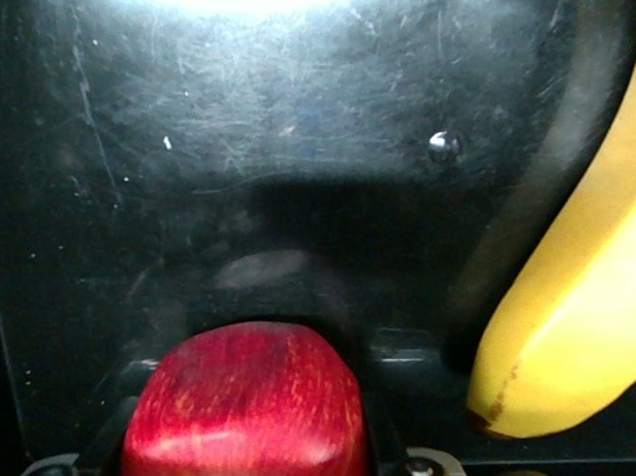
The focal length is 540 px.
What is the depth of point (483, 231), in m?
0.164
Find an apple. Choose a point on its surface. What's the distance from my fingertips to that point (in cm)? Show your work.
Where the fingertips would meet: pixel (254, 420), depth ≈ 16.4 cm
Apple: pixel (245, 446), depth ≈ 11.7 cm
Ahead = object depth - fingertip depth = 11.7 - 16.4 = -4.7 cm
Right of the fingertips ≈ 0.1 cm
Down from the fingertips ≈ -1.2 cm
Straight-line distance = √(ahead² + right² + down²) = √((-4.7)² + 0.1² + (-1.2)²) = 4.9 cm
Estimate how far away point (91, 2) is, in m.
0.155
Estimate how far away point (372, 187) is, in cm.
16.3
